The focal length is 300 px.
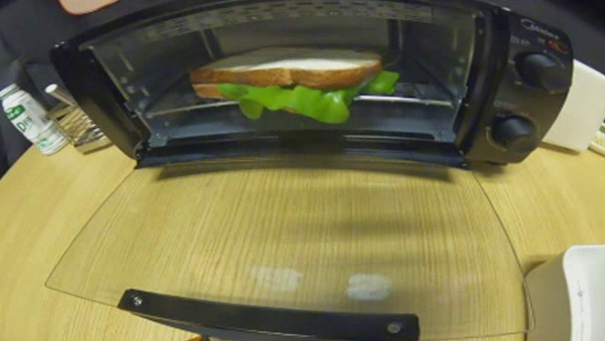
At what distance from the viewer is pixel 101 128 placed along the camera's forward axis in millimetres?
214

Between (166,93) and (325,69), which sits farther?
(166,93)

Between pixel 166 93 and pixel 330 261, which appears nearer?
pixel 330 261

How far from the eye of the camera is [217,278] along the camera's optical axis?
173 millimetres

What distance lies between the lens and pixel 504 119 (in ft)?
0.568

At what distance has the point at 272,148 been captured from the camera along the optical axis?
0.761 feet

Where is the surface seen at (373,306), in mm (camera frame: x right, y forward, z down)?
(42, 151, 87)

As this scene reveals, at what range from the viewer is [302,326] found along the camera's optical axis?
0.368 feet

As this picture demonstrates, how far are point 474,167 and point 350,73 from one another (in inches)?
5.46

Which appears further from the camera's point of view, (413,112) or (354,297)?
(413,112)

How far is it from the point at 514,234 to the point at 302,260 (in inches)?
6.31

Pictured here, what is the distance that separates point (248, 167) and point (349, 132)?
89mm

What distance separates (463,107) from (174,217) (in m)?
0.238

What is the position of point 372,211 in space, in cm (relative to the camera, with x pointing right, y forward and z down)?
(4.9, 20.3, 3.1)

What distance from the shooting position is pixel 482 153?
7.96 inches

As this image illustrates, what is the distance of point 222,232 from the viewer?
20.0cm

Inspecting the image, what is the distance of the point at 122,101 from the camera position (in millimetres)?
214
